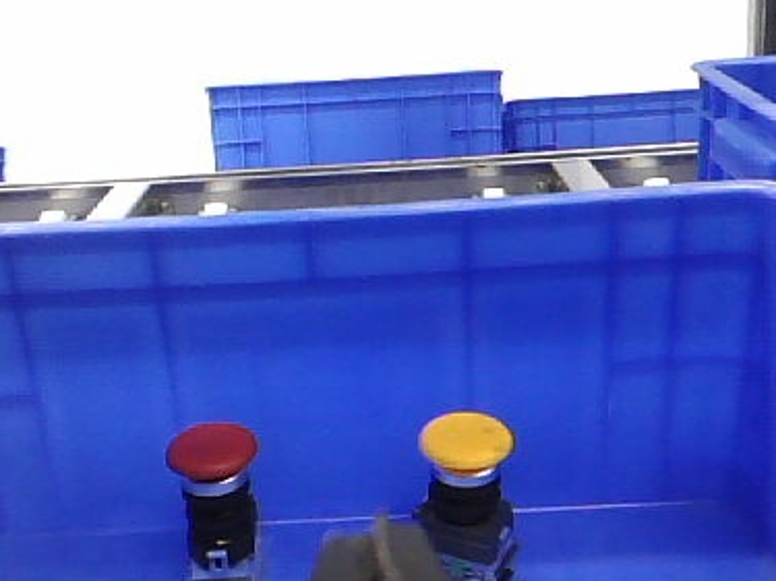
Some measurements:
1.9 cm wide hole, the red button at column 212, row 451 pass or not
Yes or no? No
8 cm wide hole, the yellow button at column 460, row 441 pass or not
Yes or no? Yes
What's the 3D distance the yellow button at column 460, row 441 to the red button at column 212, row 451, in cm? I'd say 10.5 cm.
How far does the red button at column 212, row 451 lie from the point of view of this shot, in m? Its depth is about 0.432 m.
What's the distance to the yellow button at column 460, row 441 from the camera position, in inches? 16.7 in, roughly.
